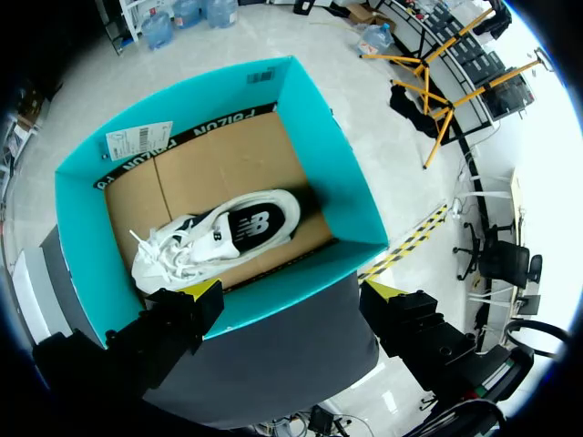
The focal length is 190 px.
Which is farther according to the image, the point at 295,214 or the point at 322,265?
the point at 322,265

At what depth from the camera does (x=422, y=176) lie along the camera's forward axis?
1.44 metres

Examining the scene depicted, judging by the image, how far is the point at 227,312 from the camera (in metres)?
0.20

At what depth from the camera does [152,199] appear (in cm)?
28.1

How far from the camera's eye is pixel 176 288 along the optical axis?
0.723 feet

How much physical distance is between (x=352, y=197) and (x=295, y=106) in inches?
6.50

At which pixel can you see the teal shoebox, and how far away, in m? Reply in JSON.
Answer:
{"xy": [183, 91], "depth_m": 0.181}

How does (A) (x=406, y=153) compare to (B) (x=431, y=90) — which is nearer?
(A) (x=406, y=153)

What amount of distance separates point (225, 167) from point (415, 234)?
1564mm

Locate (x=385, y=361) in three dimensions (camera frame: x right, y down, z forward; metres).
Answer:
(0.869, 1.383, 1.255)

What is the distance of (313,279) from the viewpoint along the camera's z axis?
21.1 cm

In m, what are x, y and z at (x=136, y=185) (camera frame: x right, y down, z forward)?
(-0.295, -0.055, 0.271)

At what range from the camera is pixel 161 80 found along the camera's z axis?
3.224ft

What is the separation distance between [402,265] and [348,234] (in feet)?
4.39

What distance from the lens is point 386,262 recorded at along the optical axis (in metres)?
1.28

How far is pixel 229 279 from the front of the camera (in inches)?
11.81

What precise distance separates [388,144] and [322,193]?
1.39 metres

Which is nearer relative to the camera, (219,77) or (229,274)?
(219,77)
